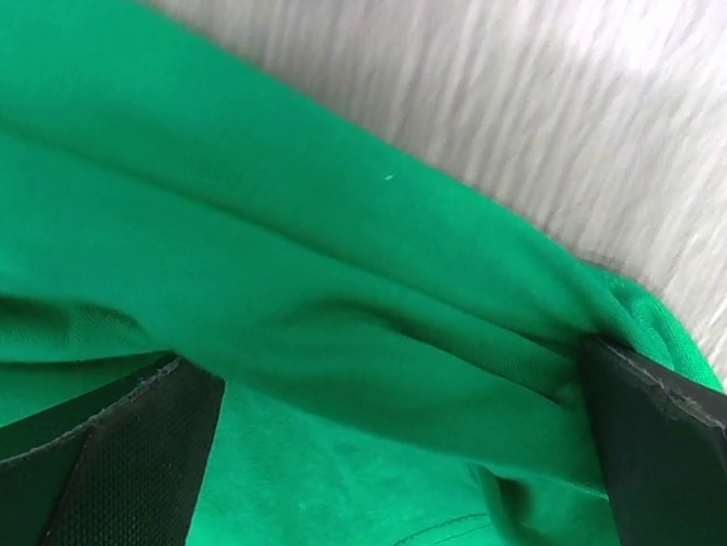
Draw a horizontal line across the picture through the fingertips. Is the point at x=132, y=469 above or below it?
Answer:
below
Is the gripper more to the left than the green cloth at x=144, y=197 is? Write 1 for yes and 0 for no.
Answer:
0
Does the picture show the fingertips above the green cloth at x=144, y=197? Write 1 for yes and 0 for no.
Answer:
0
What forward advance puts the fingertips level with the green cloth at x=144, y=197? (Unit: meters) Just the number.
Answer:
0.007
